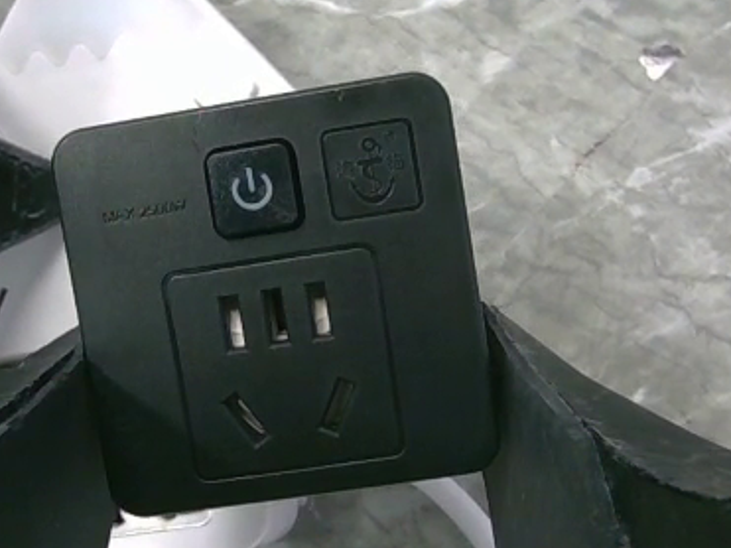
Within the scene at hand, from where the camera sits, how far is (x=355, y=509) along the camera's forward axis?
20.7 centimetres

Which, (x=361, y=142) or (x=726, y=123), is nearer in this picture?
(x=361, y=142)

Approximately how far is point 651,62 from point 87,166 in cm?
17.7

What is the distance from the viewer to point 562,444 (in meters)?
0.090

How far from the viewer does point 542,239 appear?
0.219 metres

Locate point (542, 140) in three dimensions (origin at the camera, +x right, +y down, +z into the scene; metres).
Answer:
(0.051, -0.039, 0.225)

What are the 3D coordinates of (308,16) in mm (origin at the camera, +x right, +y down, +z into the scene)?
(-18, -82, 243)

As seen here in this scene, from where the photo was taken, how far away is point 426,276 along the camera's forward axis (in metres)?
0.115

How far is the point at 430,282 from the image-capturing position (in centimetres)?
11.5

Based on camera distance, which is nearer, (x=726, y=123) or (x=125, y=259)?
(x=125, y=259)

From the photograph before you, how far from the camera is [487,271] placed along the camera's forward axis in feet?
0.715

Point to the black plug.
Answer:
(278, 282)

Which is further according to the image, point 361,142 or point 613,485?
point 361,142

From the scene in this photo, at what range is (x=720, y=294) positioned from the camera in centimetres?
21.1

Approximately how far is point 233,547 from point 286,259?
3.68 inches

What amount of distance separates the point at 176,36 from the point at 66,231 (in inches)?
3.98

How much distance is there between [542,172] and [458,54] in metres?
0.045

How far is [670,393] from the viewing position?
20.6 centimetres
